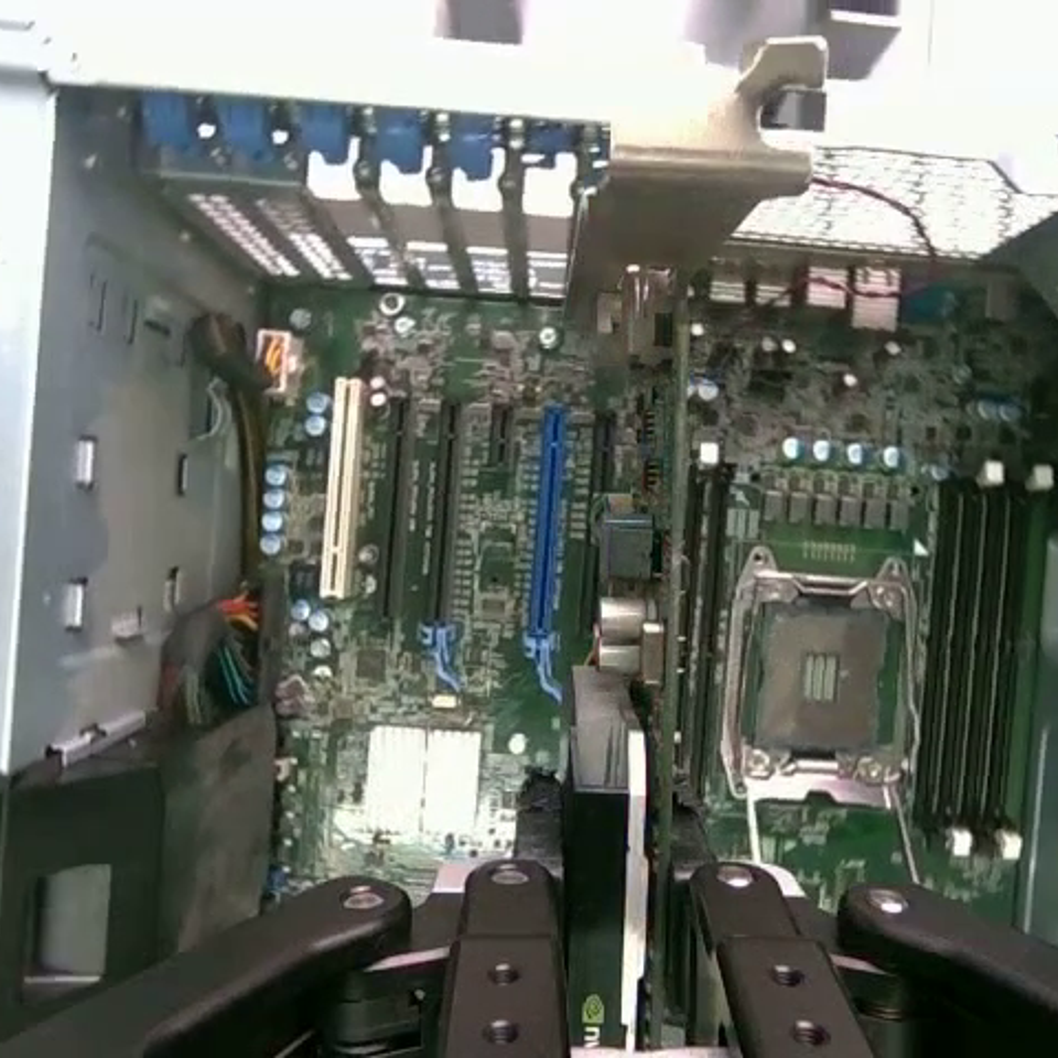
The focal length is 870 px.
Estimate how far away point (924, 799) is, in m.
0.352
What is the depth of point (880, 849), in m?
0.356
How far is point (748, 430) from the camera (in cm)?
35.2
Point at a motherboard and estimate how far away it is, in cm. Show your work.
Pixel: (474, 519)
Edges: (284, 577), (1025, 599)
Size in pixels = sqrt((1025 - 284)**2 + (599 - 577)**2) = 741 px
Real size ~ 30.1 cm
Distance = focal length * real size / size in pixels = 870 * 30.1 / 741 = 35.3 cm
